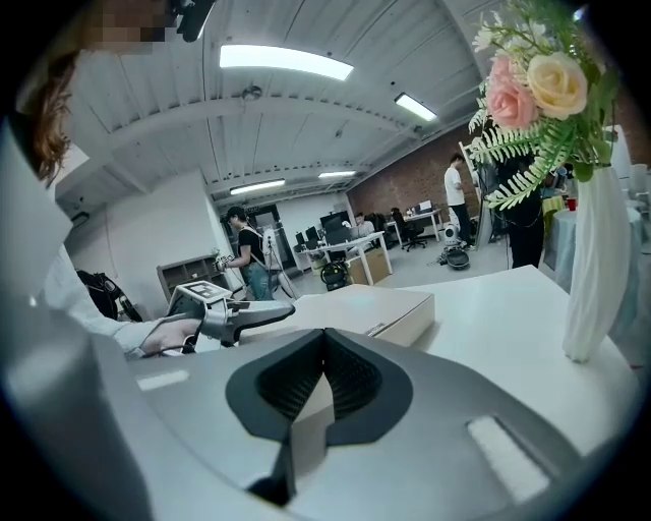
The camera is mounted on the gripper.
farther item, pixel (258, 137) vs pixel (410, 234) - Pixel (410, 234)
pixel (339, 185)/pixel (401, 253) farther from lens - Pixel (339, 185)
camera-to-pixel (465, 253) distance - 1.72 m
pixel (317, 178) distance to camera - 4.37 m
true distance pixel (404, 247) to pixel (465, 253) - 1.94 m
